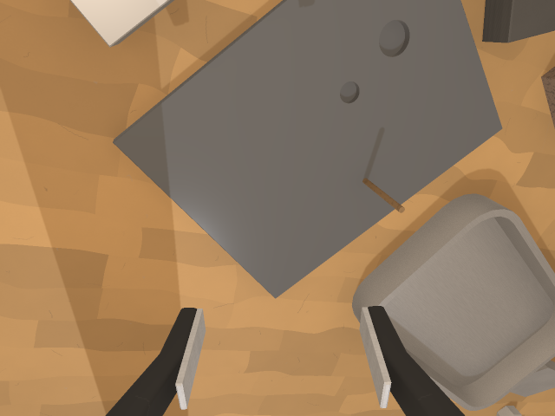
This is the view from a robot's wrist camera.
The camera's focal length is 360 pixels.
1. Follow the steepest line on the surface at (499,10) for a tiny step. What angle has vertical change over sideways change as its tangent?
Around 90°.
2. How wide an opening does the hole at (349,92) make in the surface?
Around 14 mm.
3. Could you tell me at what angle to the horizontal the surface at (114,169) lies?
Around 0°.
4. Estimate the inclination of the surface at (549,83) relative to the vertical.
Around 0°.
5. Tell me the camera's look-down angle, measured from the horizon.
Around 60°.
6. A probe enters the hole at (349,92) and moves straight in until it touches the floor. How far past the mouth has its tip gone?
Around 5 mm.
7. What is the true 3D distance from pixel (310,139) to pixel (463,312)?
Around 260 mm.
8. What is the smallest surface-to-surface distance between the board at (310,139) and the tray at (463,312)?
Around 36 mm.
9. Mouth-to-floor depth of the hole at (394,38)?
Around 5 mm.
